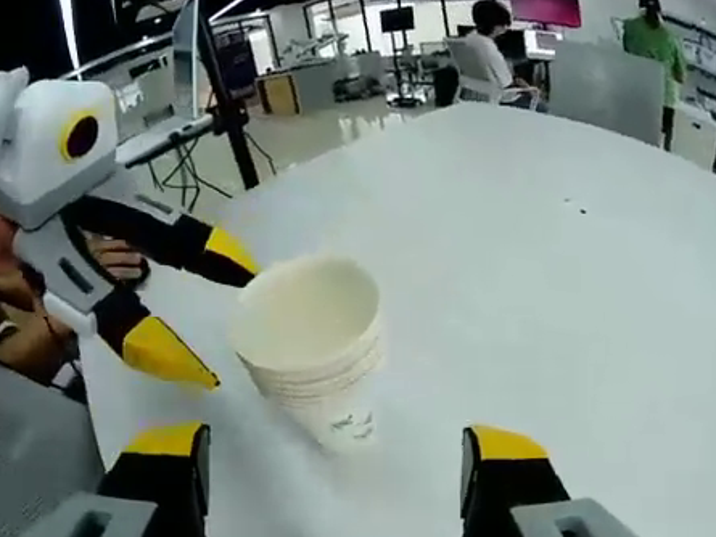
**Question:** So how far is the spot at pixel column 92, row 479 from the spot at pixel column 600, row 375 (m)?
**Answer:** Looks like 0.43 m.

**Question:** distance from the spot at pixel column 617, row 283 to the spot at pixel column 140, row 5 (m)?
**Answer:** About 5.80 m.

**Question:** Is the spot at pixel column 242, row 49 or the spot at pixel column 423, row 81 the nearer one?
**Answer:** I'd say the spot at pixel column 423, row 81.

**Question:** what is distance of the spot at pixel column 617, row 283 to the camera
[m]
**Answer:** It's about 0.28 m away.

